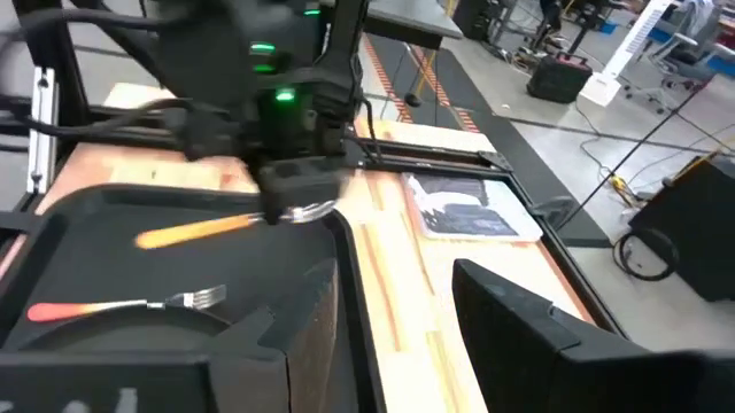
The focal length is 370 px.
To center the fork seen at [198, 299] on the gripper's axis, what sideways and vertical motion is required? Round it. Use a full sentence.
The alignment correction needed for the fork seen at [198, 299] in the end effector's frame is 19cm to the left and 18cm down.

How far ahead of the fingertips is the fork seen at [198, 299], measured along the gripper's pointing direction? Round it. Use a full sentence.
The approach-axis offset between the TCP and the fork seen at [198, 299] is 24cm.

